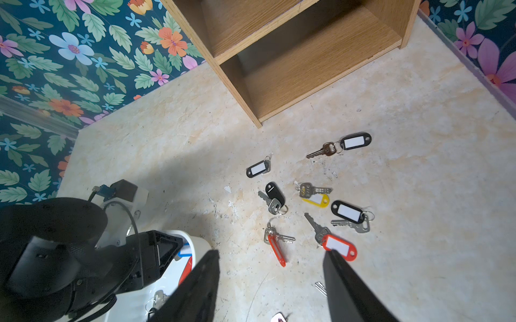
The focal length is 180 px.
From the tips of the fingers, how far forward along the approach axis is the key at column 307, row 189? 19.2 cm.
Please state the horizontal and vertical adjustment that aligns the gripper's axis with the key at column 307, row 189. Right by 6.9 cm, down by 9.6 cm.
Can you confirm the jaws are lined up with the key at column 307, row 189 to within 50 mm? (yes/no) No.
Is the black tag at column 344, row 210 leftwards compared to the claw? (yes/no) No.
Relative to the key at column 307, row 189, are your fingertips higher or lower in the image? Lower.
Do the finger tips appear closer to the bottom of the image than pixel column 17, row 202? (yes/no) Yes.
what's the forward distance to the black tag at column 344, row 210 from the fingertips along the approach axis 15.1 cm.
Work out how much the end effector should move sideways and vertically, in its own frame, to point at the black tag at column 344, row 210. Right by 11.9 cm, down by 10.3 cm.
